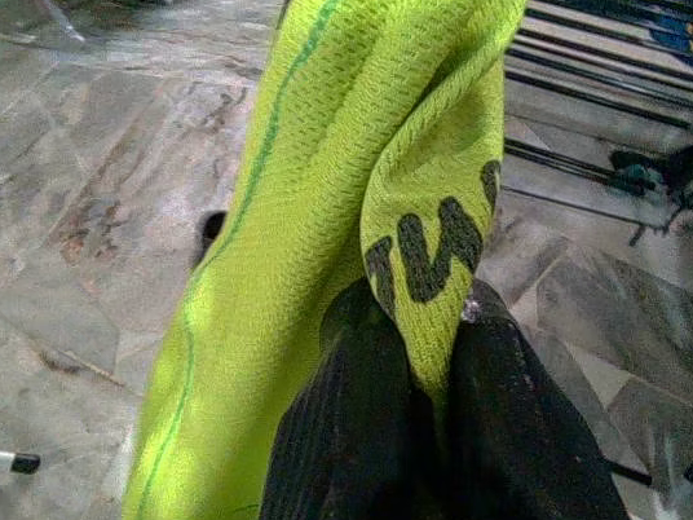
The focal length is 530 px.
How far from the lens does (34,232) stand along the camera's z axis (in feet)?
3.256

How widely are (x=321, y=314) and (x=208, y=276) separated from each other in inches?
1.27

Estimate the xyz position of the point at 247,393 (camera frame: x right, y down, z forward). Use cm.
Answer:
(-2.0, 2.7, 10.8)

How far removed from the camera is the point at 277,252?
0.093 meters

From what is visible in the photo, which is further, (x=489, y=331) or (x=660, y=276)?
(x=660, y=276)

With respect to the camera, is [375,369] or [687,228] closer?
[375,369]

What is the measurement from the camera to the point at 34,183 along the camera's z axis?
1075mm

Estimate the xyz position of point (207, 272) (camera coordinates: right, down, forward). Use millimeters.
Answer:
(-30, 3, 114)

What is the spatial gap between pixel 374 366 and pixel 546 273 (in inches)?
40.51

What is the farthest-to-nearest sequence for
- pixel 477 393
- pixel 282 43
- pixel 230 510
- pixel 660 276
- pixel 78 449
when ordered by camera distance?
pixel 660 276
pixel 78 449
pixel 230 510
pixel 282 43
pixel 477 393

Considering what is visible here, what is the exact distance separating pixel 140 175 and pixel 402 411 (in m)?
1.160

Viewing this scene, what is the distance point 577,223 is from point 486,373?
3.822 ft

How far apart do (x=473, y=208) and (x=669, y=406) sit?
0.963 meters

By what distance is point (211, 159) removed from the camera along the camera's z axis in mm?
1170

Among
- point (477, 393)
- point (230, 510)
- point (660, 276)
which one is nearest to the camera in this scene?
point (477, 393)

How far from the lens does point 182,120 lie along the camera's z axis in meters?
1.253

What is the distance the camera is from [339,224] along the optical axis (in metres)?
0.082

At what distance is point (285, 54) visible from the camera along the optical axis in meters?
0.085

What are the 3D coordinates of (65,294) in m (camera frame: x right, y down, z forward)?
(-0.479, 0.059, 0.911)

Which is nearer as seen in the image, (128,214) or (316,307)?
(316,307)

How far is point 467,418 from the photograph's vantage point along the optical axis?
0.060m

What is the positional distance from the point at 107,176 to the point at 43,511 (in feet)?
2.140

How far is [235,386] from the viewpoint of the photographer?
0.109 metres
